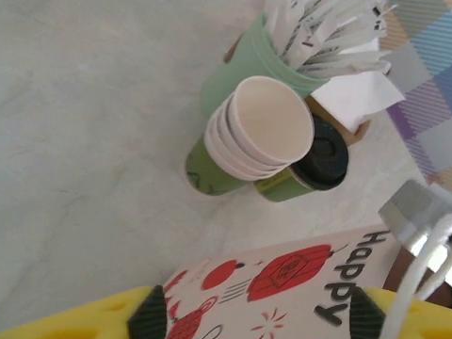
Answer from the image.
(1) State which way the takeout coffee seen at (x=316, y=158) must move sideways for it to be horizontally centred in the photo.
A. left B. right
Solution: A. left
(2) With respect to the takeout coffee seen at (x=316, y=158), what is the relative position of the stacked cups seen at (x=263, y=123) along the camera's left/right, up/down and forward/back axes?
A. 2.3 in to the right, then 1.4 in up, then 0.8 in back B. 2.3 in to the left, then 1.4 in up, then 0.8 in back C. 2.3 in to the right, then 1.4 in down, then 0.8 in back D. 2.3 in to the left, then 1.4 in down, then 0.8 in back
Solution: B. 2.3 in to the left, then 1.4 in up, then 0.8 in back
